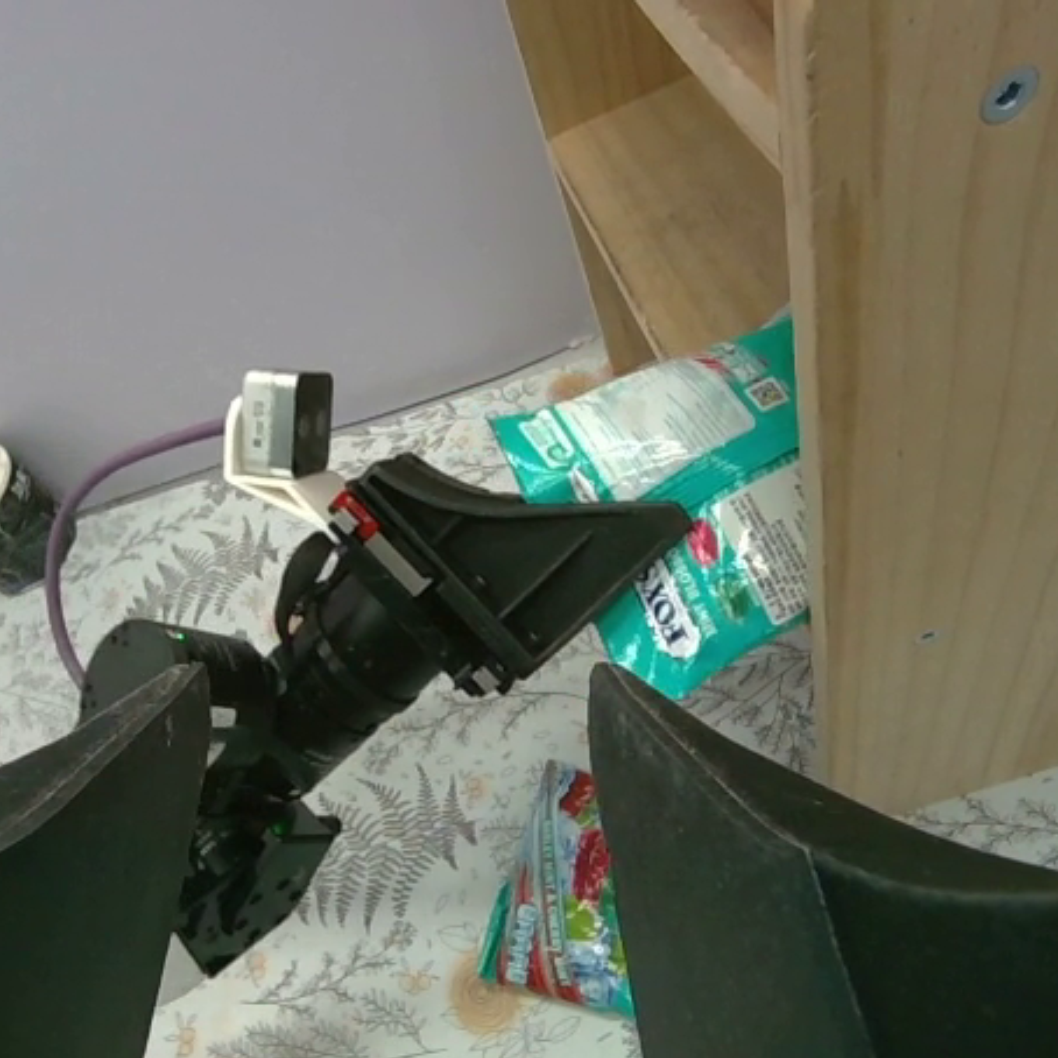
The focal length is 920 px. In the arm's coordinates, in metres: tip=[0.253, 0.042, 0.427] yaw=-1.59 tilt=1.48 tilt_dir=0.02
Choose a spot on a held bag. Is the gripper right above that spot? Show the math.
Held bag: at (683, 420)
Where the gripper would land: (708, 1036)
Offset right in the picture ≈ 0.054 m (as if seen from straight overhead; perspective puts the point's pixel left of the landing spot)
Offset up in the picture ≈ 0.177 m
Picture right, in the arm's axes = (cos(yaw), sin(yaw)) = (cos(-1.59), sin(-1.59)) = (-0.019, -1.000)
Picture up, in the arm's axes = (-sin(yaw), cos(yaw)) = (1.000, -0.019)
Move = offset right * picture right + offset up * picture up = 0.054 * (-0.019, -1.000) + 0.177 * (1.000, -0.019) = (0.176, -0.057) m
New position = tip + move = (0.253, 0.042) + (0.176, -0.057) = (0.429, -0.015) m
Length of the move = sqrt(0.176^2 + (-0.057)^2) = 0.185 m
Lined up (within 0.02 m)? 0.185 >= 0.02, so no
